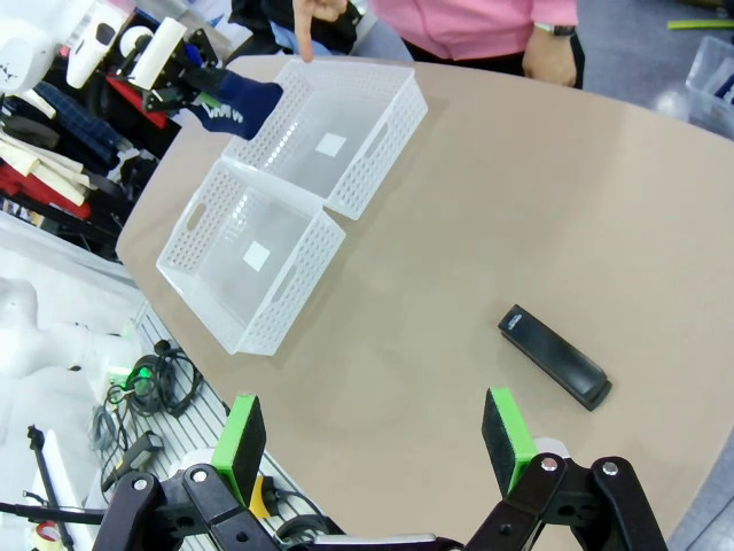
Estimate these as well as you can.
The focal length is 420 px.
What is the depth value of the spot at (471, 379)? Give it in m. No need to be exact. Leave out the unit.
0.40

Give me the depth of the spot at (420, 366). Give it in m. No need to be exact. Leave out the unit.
0.44

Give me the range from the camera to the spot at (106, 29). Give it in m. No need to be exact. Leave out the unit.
0.32

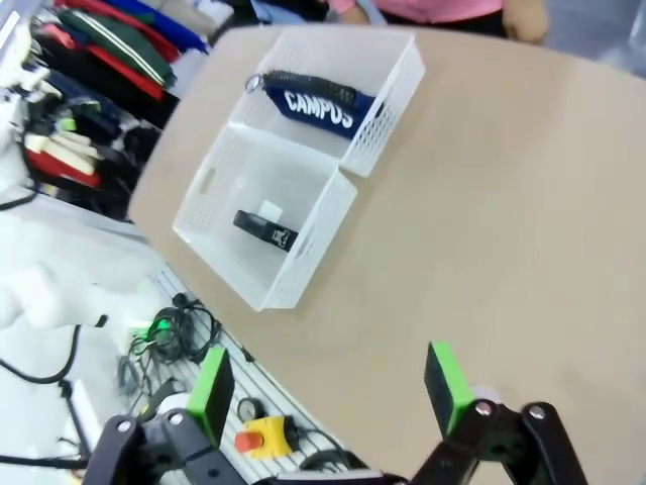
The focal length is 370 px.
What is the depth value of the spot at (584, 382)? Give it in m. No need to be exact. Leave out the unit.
0.29

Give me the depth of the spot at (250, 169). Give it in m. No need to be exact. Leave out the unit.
0.65

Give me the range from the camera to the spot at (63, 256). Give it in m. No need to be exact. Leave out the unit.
1.60

